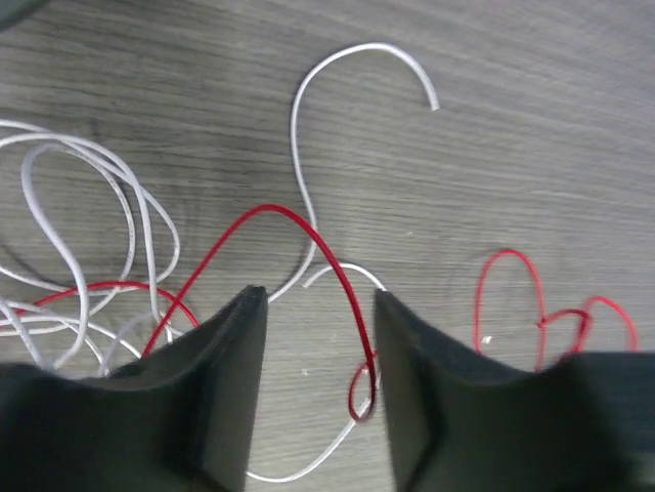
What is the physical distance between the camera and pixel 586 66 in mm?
195

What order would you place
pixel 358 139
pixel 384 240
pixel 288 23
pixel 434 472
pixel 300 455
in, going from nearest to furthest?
pixel 434 472
pixel 288 23
pixel 358 139
pixel 384 240
pixel 300 455

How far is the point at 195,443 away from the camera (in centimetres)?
6.9

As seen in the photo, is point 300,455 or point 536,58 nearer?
point 536,58

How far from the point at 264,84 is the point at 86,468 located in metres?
0.133

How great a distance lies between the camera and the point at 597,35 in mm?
190

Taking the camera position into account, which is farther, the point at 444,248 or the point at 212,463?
the point at 444,248

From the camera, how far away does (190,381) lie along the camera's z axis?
6.7 cm

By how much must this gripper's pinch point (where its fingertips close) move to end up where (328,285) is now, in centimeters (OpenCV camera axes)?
(0.3, -0.1, 3.7)

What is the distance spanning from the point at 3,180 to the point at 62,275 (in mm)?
37

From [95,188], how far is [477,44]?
0.162 metres

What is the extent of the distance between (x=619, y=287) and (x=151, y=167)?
295mm

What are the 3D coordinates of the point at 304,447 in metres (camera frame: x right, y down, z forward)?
(-0.013, 0.108, 0.218)

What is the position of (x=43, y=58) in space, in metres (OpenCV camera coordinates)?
(-0.087, -0.058, 0.122)

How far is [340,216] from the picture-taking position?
6.94 inches

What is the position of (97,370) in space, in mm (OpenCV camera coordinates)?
(-94, 50, 162)

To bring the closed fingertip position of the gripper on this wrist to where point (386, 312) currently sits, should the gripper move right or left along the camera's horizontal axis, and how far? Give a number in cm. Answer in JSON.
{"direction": "right", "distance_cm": 2.0}

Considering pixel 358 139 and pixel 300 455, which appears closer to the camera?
pixel 358 139

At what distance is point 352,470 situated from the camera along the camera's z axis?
238 millimetres

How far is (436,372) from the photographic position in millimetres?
72

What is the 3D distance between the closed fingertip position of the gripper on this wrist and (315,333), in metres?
0.050

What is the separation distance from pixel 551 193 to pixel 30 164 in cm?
23.5

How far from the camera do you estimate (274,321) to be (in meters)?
0.183

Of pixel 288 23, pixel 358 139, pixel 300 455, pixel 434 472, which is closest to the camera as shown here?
pixel 434 472

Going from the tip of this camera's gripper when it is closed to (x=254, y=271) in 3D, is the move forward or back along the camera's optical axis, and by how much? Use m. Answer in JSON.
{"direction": "forward", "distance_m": 0.022}

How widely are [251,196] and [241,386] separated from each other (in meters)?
0.079

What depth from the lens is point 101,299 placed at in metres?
0.152
